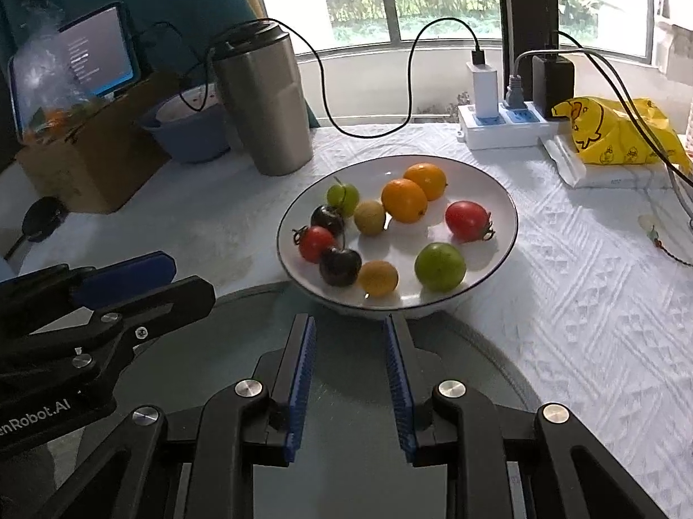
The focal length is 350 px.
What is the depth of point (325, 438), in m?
0.164
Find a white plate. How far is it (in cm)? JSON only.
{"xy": [398, 246], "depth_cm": 25.8}
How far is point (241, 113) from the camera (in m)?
0.341
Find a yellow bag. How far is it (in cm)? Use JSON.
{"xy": [604, 135], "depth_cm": 23.9}
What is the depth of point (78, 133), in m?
0.325
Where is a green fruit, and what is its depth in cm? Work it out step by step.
Pixel: (438, 264)
Edge pixels: (422, 285), (457, 250)
Size in pixels = sqrt((457 - 422)^2 + (285 - 250)^2) = 49 px
Actual size: about 3.0 cm
Depth = focal length * actual size / size in pixels = 350 * 3.0 / 49 = 21.4 cm
